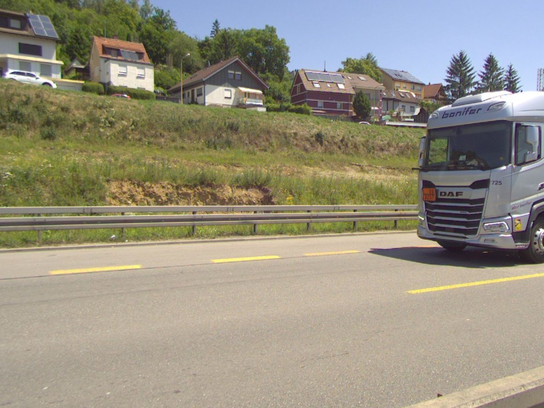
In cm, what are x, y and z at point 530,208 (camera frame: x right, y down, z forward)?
(551, 9, 962)

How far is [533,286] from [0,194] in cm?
1482

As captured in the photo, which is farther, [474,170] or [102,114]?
[102,114]

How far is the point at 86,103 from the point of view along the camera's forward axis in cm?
3539

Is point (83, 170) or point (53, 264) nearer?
point (53, 264)

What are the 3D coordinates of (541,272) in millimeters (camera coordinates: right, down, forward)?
(4923, 1197, 8277)

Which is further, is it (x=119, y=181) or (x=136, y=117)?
(x=136, y=117)

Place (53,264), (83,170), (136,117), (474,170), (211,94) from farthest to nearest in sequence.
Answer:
(211,94) → (136,117) → (83,170) → (474,170) → (53,264)

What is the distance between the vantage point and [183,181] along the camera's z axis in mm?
18947

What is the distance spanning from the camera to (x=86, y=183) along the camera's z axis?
624 inches

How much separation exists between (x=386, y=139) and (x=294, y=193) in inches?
1544

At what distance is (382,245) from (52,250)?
7810 millimetres

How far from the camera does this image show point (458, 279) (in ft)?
24.5

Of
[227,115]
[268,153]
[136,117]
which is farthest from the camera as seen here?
[227,115]

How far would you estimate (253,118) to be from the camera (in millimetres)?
45742

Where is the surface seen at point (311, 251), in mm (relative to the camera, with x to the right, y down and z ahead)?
(870, 1018, 10055)

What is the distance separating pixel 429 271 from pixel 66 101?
3337cm

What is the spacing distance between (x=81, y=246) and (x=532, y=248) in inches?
440

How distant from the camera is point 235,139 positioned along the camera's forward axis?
42.3 m

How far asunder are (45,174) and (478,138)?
14067mm

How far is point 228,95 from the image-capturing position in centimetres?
6778

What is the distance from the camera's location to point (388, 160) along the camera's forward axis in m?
49.2

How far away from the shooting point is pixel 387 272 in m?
8.05
